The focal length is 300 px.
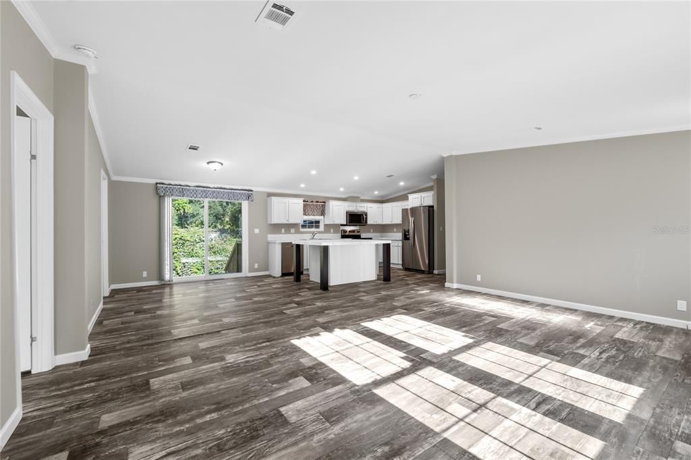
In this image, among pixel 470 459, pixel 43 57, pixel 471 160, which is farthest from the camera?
pixel 471 160

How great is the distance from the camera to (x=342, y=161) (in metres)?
6.72

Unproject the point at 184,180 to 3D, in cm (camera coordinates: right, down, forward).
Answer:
(-369, -114, 691)

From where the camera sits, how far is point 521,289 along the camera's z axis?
5191 mm

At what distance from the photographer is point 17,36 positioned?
6.54ft

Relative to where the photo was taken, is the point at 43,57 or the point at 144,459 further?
the point at 43,57

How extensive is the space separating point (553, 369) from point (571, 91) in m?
2.84

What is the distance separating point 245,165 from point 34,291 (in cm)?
434

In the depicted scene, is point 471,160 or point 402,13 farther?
point 471,160

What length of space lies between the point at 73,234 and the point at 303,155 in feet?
13.4

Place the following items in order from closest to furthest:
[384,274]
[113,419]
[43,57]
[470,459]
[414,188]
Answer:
[470,459] → [113,419] → [43,57] → [384,274] → [414,188]

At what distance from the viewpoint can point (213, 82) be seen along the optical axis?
3295 mm

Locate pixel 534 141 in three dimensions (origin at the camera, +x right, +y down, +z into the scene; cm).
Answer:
(310, -145, 493)

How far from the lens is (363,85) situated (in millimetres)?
3314

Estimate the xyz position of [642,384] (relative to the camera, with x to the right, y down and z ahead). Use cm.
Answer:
(233, 121, 236)

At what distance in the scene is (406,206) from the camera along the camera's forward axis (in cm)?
940

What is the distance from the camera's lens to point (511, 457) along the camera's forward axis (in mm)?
1574

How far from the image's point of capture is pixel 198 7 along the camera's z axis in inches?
84.4

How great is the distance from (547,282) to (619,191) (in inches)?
64.8

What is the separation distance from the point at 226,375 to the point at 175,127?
375 centimetres

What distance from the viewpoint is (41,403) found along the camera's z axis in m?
2.11

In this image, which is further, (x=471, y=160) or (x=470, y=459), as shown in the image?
(x=471, y=160)

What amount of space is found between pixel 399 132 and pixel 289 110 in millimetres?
1824
